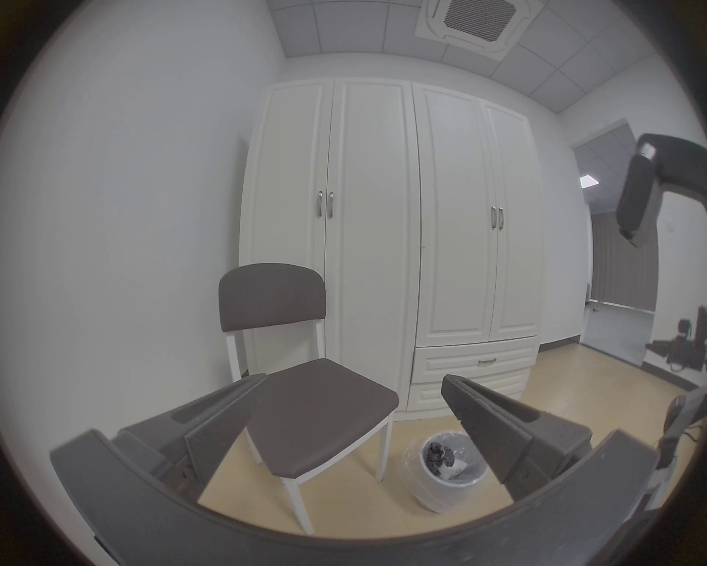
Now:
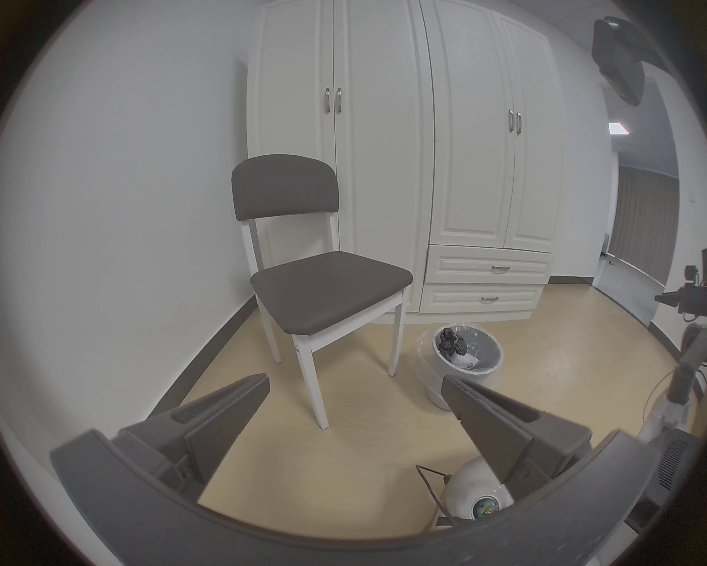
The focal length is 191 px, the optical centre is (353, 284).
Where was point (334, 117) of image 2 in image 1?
[326, 222]
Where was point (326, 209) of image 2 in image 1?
[312, 317]
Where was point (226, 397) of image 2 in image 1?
on the gripper
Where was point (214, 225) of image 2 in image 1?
[200, 312]
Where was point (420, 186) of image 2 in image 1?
[407, 292]
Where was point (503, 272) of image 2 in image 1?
[490, 364]
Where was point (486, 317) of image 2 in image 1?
hidden
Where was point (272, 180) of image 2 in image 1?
[261, 291]
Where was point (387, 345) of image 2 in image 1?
[373, 447]
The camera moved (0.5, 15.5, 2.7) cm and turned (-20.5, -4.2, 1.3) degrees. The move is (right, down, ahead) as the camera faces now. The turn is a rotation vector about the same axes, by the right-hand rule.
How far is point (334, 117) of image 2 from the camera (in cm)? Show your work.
In image 1: (326, 222)
Lens distortion: too large to triangulate
Depth ~ 60.6 cm
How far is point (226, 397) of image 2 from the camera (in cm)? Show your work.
In image 1: it moves with the camera, so can't triangulate
Depth ~ 6.2 cm
